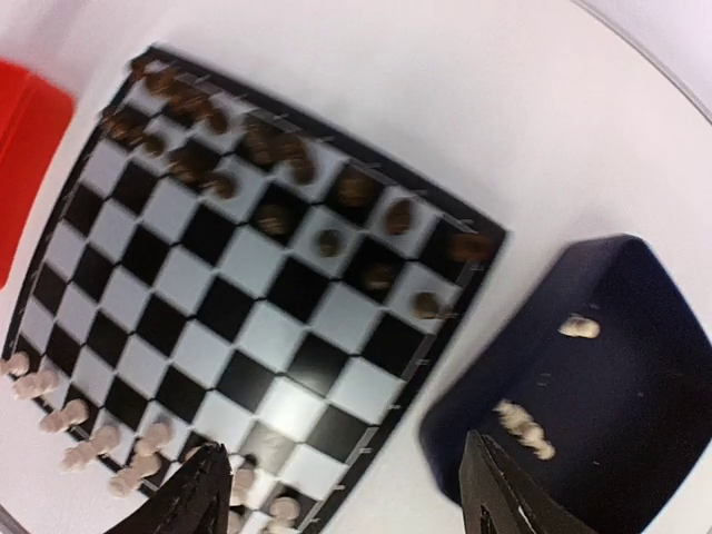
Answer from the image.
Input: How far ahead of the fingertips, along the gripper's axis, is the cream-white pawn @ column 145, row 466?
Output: 0.064 metres
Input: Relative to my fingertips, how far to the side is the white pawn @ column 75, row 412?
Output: left: 0.186 metres
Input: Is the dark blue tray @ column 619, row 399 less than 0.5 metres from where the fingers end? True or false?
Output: true
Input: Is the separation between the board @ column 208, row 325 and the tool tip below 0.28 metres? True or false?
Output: true
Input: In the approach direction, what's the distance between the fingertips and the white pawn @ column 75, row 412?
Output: 0.080 metres
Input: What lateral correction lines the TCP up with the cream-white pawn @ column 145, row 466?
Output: left: 0.130 metres
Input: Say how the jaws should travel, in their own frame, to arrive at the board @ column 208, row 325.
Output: left: 0.081 metres; down: 0.038 metres; forward: 0.118 metres
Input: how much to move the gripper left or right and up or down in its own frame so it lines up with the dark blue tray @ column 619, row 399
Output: right: 0.208 metres; down: 0.104 metres
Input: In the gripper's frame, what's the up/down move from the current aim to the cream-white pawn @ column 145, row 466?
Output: down: 0.116 metres
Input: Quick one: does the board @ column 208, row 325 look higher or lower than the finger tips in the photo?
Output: higher
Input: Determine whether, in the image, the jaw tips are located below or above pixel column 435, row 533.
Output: above
